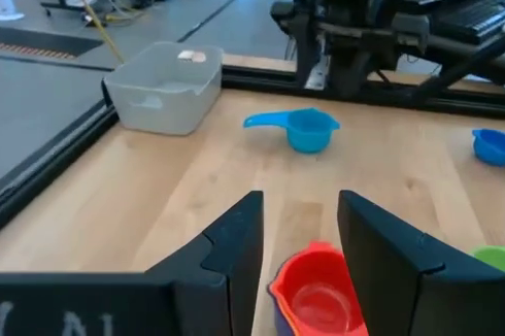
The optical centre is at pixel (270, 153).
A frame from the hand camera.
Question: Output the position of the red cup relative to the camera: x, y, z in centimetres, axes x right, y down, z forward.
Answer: (3.7, 12.0, 29.1)

